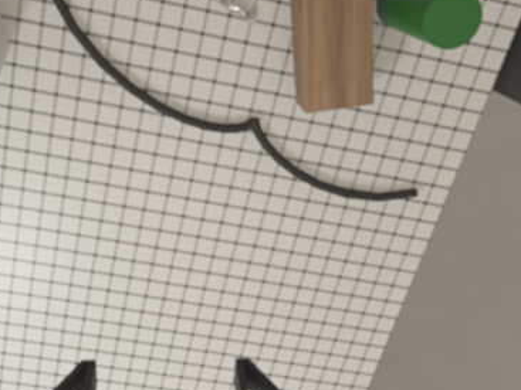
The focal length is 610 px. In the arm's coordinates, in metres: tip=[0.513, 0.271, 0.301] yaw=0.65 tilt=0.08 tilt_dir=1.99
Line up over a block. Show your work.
Block: pixel (332, 43)
Going straight down, the gripper lands at: (156, 72)
Error right in the image ~ 0.109 m
Error up in the image ~ 0.024 m
Image right, in the arm's axes = (cos(yaw), sin(yaw)) = (cos(0.65), sin(0.65)) = (0.796, 0.605)
Image up, in the arm's axes = (-sin(yaw), cos(yaw)) = (-0.605, 0.796)
Move = error right * image right + error up * image up = 0.109 * (0.796, 0.605) + 0.024 * (-0.605, 0.796) = (0.072, 0.085) m
New position = tip + move = (0.513, 0.271) + (0.072, 0.085) = (0.585, 0.356) m
Distance to move = sqrt(0.072**2 + 0.085**2) = 0.111 m
Lined up before the move (within 0.02 m)? 0.111 >= 0.02, so no
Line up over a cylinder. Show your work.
Cylinder: pixel (430, 12)
Going straight down, the gripper lands at: (156, 72)
Error right in the image ~ 0.147 m
Error up in the image ~ 0.049 m
Image right, in the arm's axes = (cos(yaw), sin(yaw)) = (cos(0.65), sin(0.65)) = (0.796, 0.605)
Image up, in the arm's axes = (-sin(yaw), cos(yaw)) = (-0.605, 0.796)
Move = error right * image right + error up * image up = 0.147 * (0.796, 0.605) + 0.049 * (-0.605, 0.796) = (0.087, 0.128) m
New position = tip + move = (0.513, 0.271) + (0.087, 0.128) = (0.600, 0.399) m
Distance to move = sqrt(0.087**2 + 0.128**2) = 0.155 m
Lined up before the move (within 0.02 m)? 0.155 >= 0.02, so no
